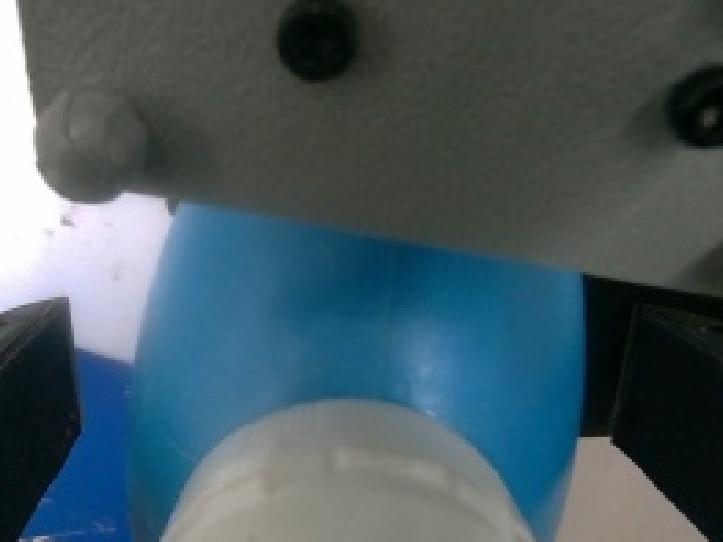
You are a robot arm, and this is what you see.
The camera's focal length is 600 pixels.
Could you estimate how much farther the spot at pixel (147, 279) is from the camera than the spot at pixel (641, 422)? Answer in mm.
231
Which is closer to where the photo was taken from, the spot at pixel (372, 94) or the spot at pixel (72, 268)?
spot at pixel (372, 94)
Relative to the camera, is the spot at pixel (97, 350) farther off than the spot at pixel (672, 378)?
Yes
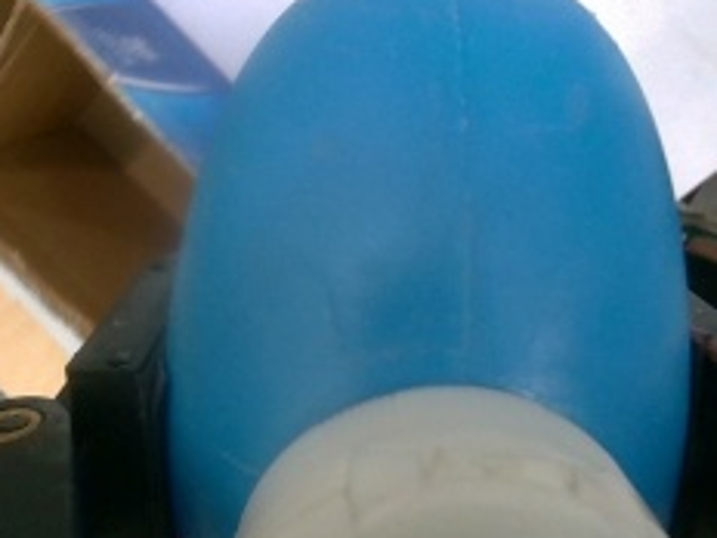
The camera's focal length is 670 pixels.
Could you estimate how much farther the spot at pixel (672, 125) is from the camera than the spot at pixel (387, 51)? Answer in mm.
333
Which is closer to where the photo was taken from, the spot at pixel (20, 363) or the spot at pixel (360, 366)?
spot at pixel (360, 366)
